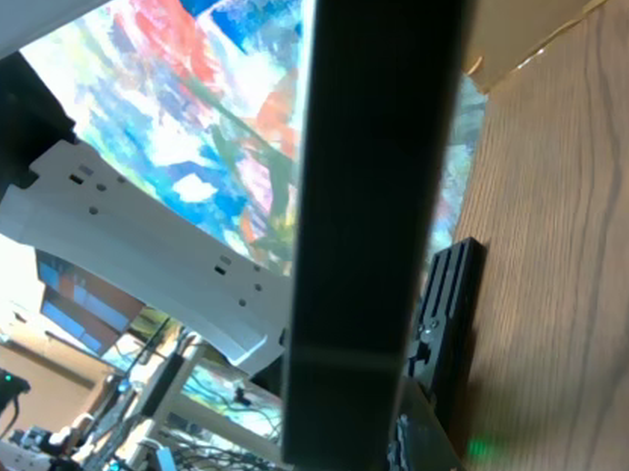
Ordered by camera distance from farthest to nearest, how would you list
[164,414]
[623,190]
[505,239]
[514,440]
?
[164,414], [505,239], [623,190], [514,440]

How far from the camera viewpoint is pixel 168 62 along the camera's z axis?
1.066m

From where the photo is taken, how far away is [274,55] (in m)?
0.936

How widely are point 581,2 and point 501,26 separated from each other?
11.0 cm

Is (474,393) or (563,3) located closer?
(474,393)

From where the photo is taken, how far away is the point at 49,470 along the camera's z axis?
52.14 inches

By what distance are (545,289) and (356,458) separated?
15.19 inches

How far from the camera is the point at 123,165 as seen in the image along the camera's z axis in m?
1.454

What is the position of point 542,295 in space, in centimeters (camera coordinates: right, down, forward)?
(19.2, 5.0, 39.5)

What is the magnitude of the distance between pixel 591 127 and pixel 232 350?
400mm

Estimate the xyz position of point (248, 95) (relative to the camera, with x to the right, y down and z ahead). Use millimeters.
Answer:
(-134, -293, 1049)

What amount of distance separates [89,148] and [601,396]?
0.371m

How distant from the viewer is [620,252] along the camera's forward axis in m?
0.347

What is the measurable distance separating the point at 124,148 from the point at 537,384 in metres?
1.290

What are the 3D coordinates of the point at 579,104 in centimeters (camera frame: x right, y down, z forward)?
(28.8, -14.2, 50.6)

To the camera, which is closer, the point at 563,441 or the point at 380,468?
the point at 380,468

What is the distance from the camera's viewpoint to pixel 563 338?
1.145 ft

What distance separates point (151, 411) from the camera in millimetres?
1493

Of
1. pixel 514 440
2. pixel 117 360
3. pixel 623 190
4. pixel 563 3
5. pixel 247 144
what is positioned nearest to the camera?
pixel 514 440

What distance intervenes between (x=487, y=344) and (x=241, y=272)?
0.225 m

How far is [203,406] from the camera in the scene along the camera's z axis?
5.026 ft

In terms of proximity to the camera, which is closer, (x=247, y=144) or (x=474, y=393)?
(x=474, y=393)

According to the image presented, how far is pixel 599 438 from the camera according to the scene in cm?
28.2
